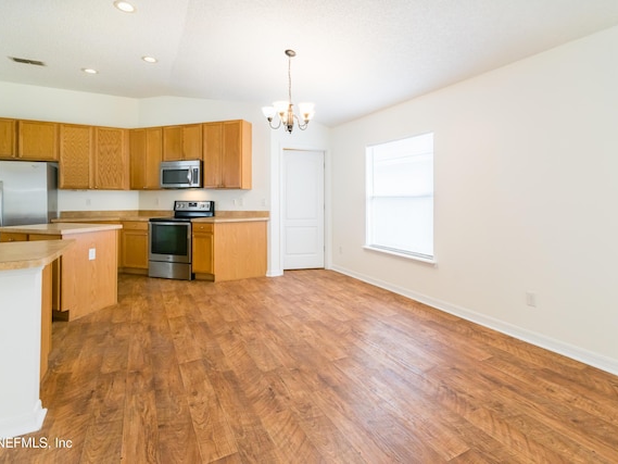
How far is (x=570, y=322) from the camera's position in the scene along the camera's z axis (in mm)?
2622

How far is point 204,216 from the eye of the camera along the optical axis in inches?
207

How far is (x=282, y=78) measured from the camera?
400cm

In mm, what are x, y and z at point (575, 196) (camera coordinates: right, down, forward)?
(2064, -279, 2589)

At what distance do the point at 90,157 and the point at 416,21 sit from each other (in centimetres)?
482

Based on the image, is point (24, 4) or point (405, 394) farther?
point (24, 4)

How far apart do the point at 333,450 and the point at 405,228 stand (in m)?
3.22

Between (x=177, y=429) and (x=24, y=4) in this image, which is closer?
(x=177, y=429)

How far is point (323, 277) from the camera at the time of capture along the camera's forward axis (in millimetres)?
5177

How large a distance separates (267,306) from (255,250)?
1.60 m

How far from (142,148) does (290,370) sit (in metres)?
4.53

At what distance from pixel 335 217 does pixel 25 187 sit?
4.45 metres

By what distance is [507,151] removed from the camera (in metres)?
3.02

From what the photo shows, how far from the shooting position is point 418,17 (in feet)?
8.26

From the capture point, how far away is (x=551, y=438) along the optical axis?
166 cm

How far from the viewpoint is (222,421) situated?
1.72 metres

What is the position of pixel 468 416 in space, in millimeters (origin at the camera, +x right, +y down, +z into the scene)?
(872, 1011, 1808)

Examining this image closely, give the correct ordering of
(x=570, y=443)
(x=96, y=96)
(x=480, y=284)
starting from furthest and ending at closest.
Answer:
(x=96, y=96) > (x=480, y=284) > (x=570, y=443)

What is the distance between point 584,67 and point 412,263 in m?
2.40

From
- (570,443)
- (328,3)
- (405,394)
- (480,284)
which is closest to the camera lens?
(570,443)

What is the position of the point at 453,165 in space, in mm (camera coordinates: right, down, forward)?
(1549, -712, 3543)

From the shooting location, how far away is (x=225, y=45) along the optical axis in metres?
3.25

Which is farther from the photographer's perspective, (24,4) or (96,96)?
(96,96)
